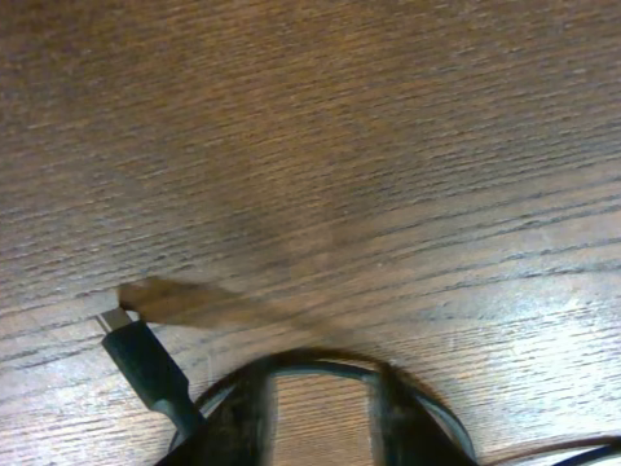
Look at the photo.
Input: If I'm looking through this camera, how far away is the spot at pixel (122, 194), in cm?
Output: The spot at pixel (122, 194) is at a depth of 11.1cm.
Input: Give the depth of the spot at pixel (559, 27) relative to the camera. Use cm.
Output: From the viewpoint of this photo, the spot at pixel (559, 27) is 9.8cm away.
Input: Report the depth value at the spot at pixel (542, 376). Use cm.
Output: The range from the camera to the spot at pixel (542, 376) is 13.5cm.
